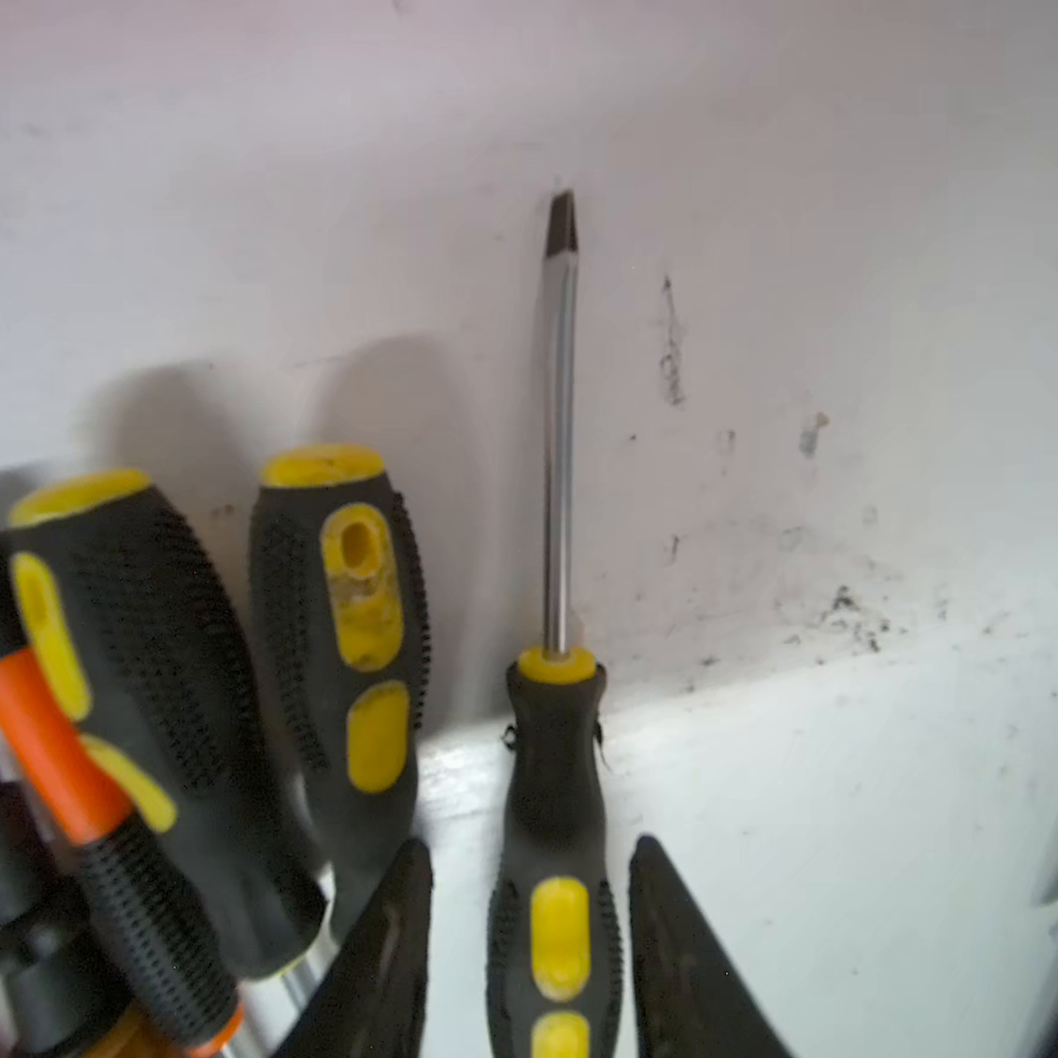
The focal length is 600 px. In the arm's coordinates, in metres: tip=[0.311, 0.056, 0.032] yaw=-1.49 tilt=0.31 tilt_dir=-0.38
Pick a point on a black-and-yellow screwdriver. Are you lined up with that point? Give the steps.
Black-and-yellow screwdriver: pixel (554, 784)
Where the gripper would land: (526, 869)
Offset right in the image ≈ 0.004 m
Offset up in the image ≈ 0.013 m
Image right, in the arm's axes = (cos(yaw), sin(yaw)) = (cos(-1.49), sin(-1.49)) = (0.081, -0.997)
Image up, in the arm's axes = (-sin(yaw), cos(yaw)) = (0.997, 0.081)
Move = offset right * image right + offset up * image up = 0.004 * (0.081, -0.997) + 0.013 * (0.997, 0.081) = (0.013, -0.003) m
New position = tip + move = (0.311, 0.056) + (0.013, -0.003) = (0.324, 0.053) m
Length of the move = sqrt(0.013^2 + (-0.003)^2) = 0.013 m
Lined up (within 0.02 m)? 0.013 < 0.02, so yes
